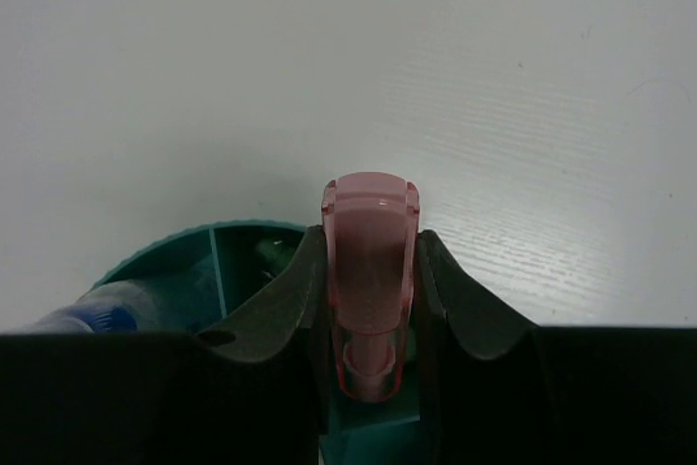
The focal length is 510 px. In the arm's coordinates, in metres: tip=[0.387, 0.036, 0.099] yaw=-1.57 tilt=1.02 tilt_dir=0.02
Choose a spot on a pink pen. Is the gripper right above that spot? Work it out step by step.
Pink pen: at (368, 207)
Going straight down, the gripper lands at: (375, 242)
Gap right in the image ≈ -0.002 m
Gap up in the image ≈ 0.008 m
Image right, in the arm's axes = (cos(yaw), sin(yaw)) = (cos(-1.57), sin(-1.57)) = (0.001, -1.000)
Image up, in the arm's axes = (-sin(yaw), cos(yaw)) = (1.000, 0.001)
Move = gap right × image right + gap up × image up = -0.002 × (0.001, -1.000) + 0.008 × (1.000, 0.001) = (0.008, 0.002) m
New position = tip + move = (0.387, 0.036) + (0.008, 0.002) = (0.395, 0.038) m
Distance to move = √(0.008² + 0.002²) = 0.008 m
Lined up (within 0.02 m)? 0.008 < 0.02, so yes
